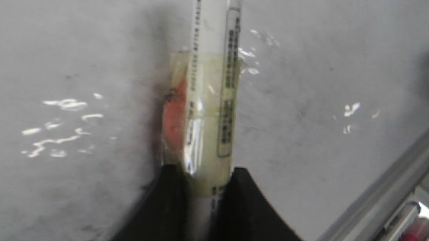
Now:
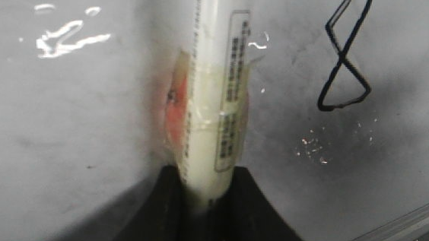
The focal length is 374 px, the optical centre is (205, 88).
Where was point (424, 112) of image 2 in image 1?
[362, 56]
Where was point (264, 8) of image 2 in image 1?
[122, 18]
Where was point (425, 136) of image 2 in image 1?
[376, 78]
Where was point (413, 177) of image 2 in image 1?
[385, 122]
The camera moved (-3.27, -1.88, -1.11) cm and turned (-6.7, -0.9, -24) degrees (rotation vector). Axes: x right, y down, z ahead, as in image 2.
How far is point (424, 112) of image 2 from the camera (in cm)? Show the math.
In image 1: (362, 56)
Lens distortion: small
Without the rotation = (362, 56) rotated by (6.7, 0.9, 24) degrees = (378, 82)
Shift in x = 378 − 424 = -46 px
Pixels from centre = 378 − 205 = 173 px
Depth = (focal length × move right − pixels from centre × move ahead) ÷ shift = (374 × (-3.27) − 173 × (-1.11)) ÷ (-46) = (-1222.98 − (-192.03)) ÷ (-46) = -1030.95 ÷ (-46) = 22.4 cm
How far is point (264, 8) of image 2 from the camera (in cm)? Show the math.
In image 1: (122, 18)
Lens distortion: small
Without the rotation = (122, 18) rotated by (6.7, 0.9, 24) degrees = (171, -55)
Shift in x = 171 − 264 = -93 px
Pixels from centre = 171 − 205 = -34 px
Depth = (focal length × move right − pixels from centre × move ahead) ÷ shift = (374 × (-3.27) − (-34) × (-1.11)) ÷ (-93) = (-1222.98 − 37.74) ÷ (-93) = -1260.72 ÷ (-93) = 13.6 cm
